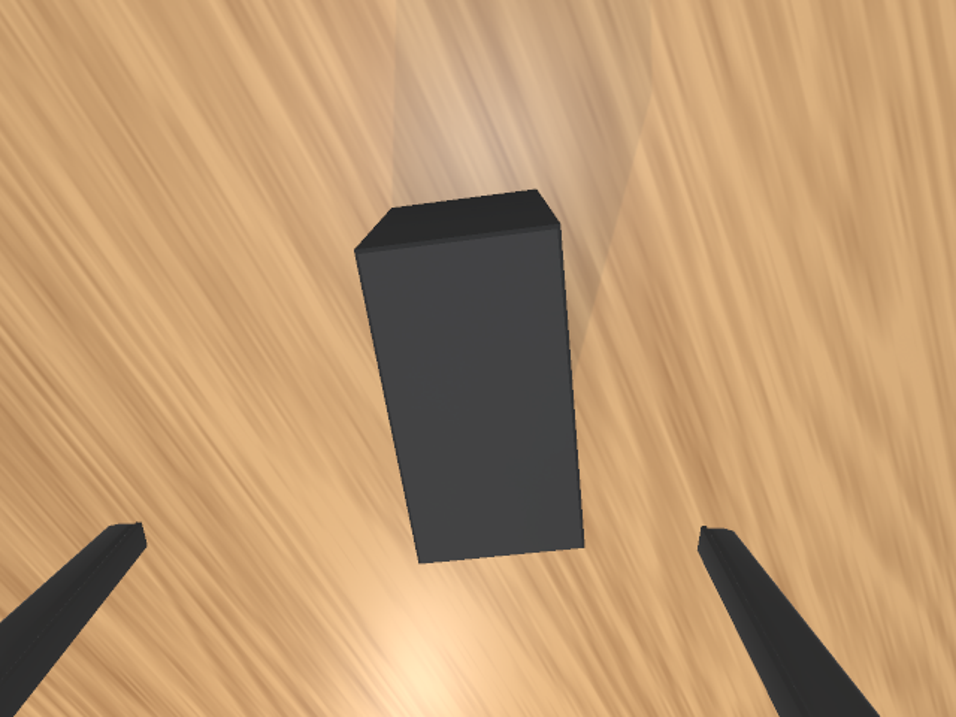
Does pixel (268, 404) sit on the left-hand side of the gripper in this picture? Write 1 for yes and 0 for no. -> 1
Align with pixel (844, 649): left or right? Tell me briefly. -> Right for pixel (844, 649).
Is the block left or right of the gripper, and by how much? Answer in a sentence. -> That's 0.9 cm to the right.
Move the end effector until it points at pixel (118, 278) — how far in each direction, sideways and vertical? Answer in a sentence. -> Adjust 11.3 cm to the left and 1.5 cm up.
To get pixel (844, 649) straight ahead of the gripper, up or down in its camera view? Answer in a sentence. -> Shift down.
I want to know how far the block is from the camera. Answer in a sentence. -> I'd say 14.8 cm.
